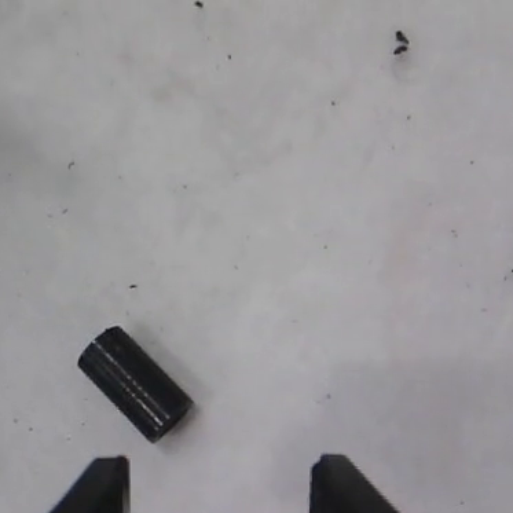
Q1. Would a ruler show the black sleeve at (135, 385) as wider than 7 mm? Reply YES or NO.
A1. YES.

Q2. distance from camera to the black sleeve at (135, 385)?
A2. 20 cm from the camera.

